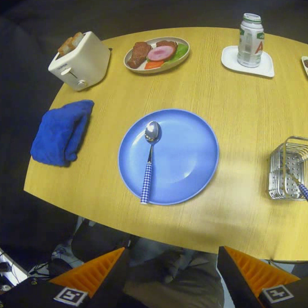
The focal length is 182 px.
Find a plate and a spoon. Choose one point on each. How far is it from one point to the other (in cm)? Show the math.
Plate: pixel (187, 158), depth: about 35.1 cm
Spoon: pixel (149, 160), depth: about 35.5 cm
Difference in the image plane: about 7.5 cm
Depth difference = 35.5 - 35.1 = 0.4 cm
Total distance = sqrt(difference in the image plane^2 + depth difference^2) = sqrt(7.5^2 + 0.4^2) = 7.5 cm
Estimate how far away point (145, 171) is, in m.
0.365
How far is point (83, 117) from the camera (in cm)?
39.1
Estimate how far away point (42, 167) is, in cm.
44.9
